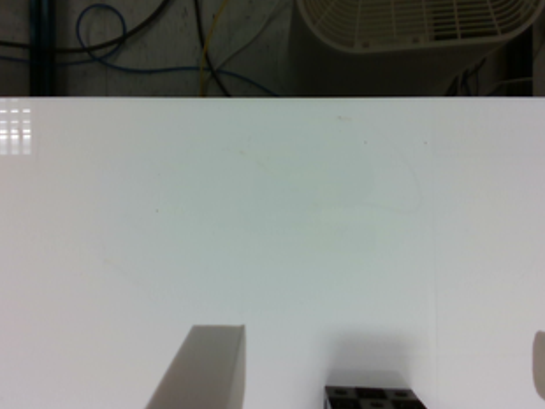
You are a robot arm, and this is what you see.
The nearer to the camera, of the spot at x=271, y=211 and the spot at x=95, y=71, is the spot at x=271, y=211.
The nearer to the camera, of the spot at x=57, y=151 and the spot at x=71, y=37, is the spot at x=57, y=151.
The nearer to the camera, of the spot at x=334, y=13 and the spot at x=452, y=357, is the spot at x=452, y=357.
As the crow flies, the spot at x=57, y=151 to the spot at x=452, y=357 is 28.9cm.
